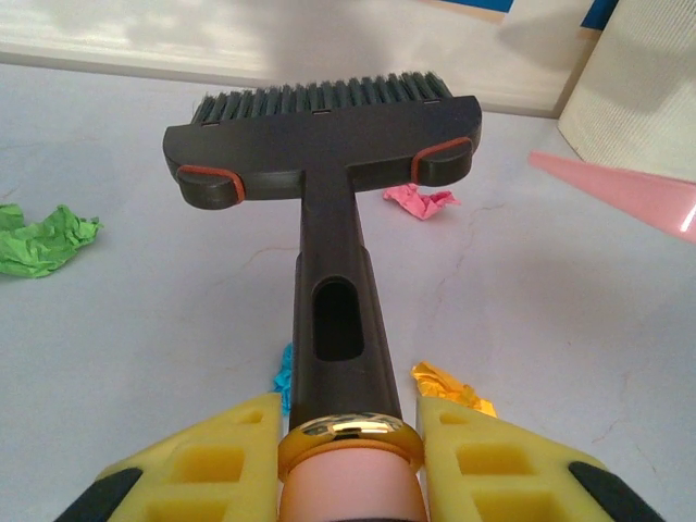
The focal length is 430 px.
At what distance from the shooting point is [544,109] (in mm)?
708

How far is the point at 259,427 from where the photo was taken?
0.078 metres

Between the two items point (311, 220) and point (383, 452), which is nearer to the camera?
point (383, 452)

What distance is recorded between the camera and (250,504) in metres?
0.064

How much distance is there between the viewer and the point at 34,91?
449mm

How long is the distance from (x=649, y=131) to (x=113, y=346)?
605 mm

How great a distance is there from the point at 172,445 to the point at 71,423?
217 millimetres

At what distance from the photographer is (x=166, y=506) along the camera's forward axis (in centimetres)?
6.1

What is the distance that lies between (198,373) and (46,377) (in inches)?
3.43

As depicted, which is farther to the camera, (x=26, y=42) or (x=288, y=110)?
(x=26, y=42)

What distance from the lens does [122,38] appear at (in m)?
0.510

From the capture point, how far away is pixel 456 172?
17.3 centimetres

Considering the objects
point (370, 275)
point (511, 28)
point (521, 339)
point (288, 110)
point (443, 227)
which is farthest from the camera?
point (511, 28)

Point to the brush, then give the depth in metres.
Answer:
(332,218), 0.139 metres

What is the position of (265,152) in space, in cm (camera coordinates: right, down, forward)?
(-3.4, -4.5, 17.7)

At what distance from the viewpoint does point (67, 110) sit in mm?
439

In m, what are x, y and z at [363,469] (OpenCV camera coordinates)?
(0.003, 0.036, 0.073)

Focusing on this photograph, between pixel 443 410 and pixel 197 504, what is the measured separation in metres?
0.045
